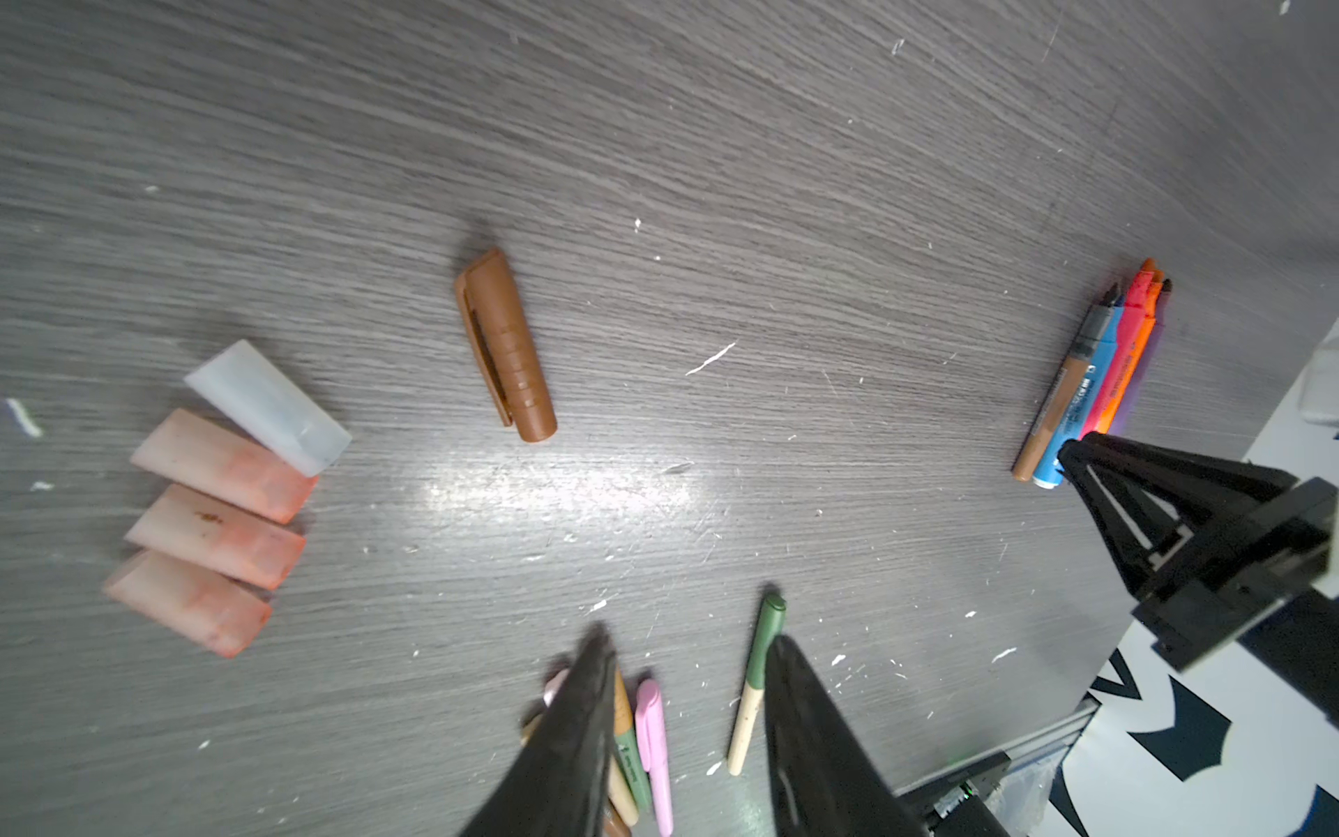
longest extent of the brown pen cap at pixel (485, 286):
6 cm.
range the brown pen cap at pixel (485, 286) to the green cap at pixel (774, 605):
21 cm.
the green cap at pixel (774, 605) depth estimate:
25 cm.
